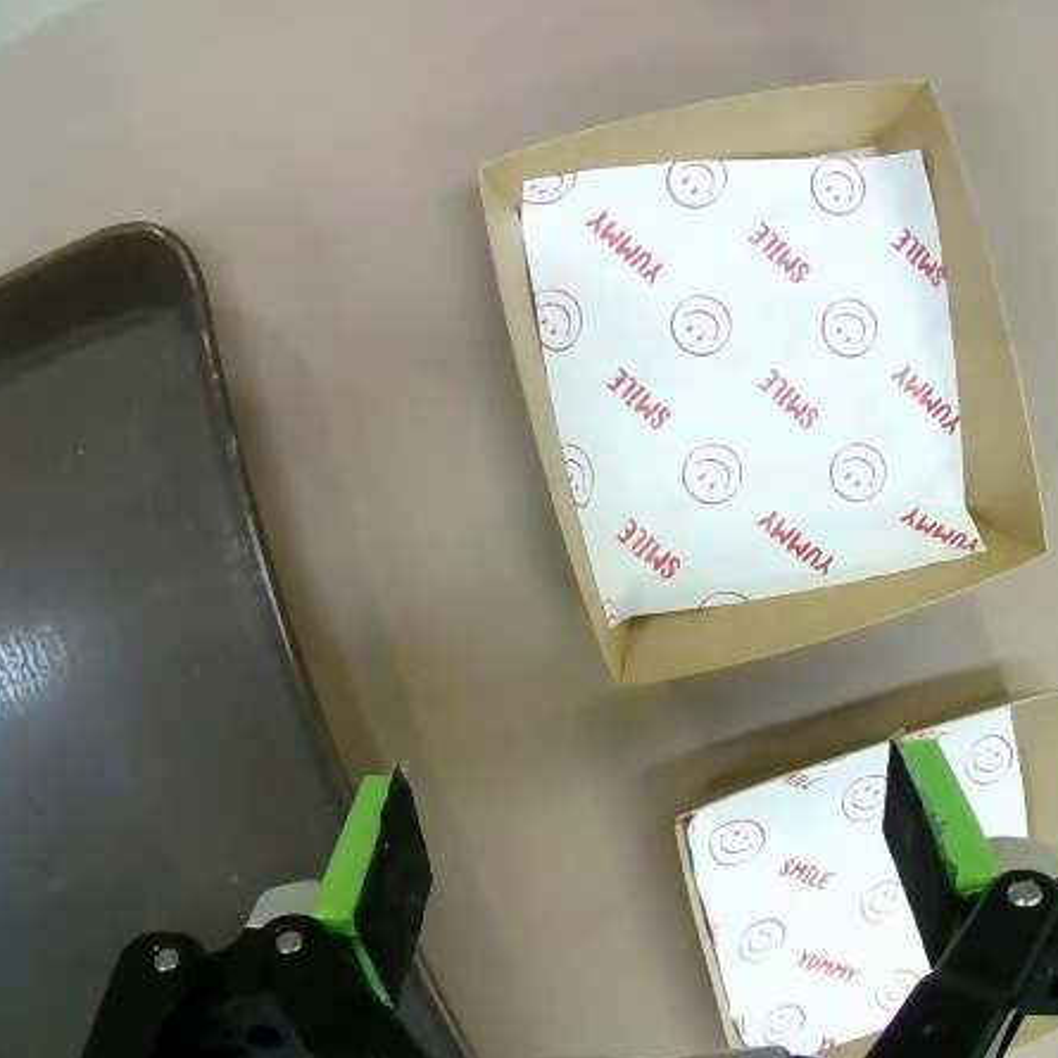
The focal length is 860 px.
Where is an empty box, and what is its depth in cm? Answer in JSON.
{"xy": [747, 372], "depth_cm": 25.6}
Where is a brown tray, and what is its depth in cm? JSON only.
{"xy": [58, 707], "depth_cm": 23.6}
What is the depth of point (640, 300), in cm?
24.9
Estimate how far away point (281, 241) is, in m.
0.237
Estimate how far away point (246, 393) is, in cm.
24.0
